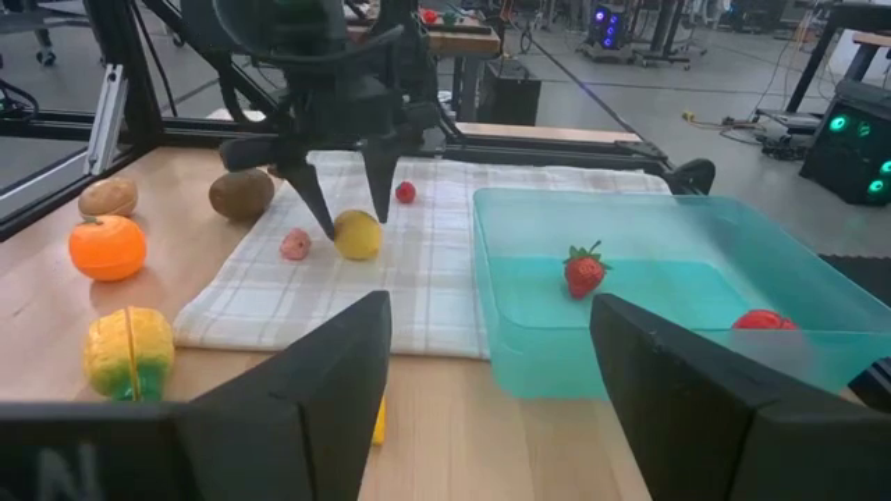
[request] Using clock directions with 12 straight ahead, is the strawberry at (586,270) nearer 3 o'clock or 9 o'clock for someone in front of the camera facing it?
[1] 3 o'clock
[2] 9 o'clock
[reply] [2]
[request] Turning the photo upside down by flipping it top to bottom, on which side would the teal tupperware appear, right or left?
[1] left
[2] right
[reply] [2]
[request] After mirroring the image top-to-bottom, is the teal tupperware on the right or left side?
[1] right
[2] left
[reply] [1]
